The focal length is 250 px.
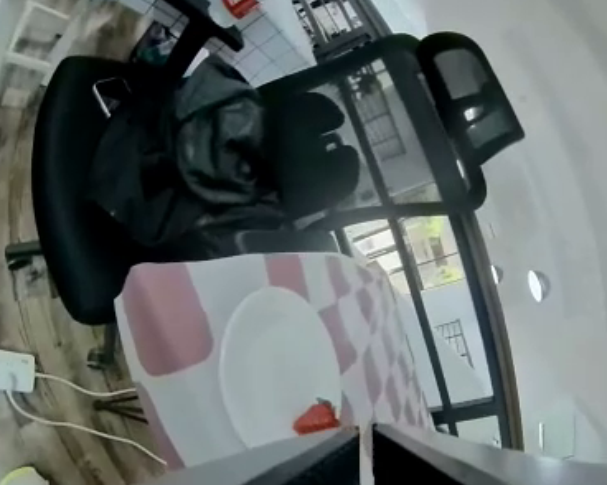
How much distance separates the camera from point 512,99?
3.543m

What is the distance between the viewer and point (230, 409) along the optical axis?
15.3cm

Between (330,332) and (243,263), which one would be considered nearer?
(243,263)

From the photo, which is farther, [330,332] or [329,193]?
[329,193]

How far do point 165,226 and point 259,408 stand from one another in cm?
33.7

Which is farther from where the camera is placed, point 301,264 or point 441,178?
point 441,178

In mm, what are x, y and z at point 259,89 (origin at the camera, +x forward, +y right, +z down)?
(708, -133, -436)

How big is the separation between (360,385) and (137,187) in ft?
1.483

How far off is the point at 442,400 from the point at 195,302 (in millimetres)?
914

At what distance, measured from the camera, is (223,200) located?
501mm

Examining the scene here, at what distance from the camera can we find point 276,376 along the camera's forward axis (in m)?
0.201

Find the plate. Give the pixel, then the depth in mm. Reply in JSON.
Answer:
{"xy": [271, 360], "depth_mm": 205}

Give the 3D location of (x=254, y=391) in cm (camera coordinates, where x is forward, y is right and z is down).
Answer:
(17.5, -4.3, 11.4)

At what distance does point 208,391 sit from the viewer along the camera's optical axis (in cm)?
15.1

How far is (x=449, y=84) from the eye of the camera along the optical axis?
1.889 feet

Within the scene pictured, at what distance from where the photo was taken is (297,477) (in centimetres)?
5.4

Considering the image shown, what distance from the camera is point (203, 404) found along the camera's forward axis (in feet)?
0.478

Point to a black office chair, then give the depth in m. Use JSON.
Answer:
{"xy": [312, 177], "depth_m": 0.661}

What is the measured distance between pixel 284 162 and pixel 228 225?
0.252 meters
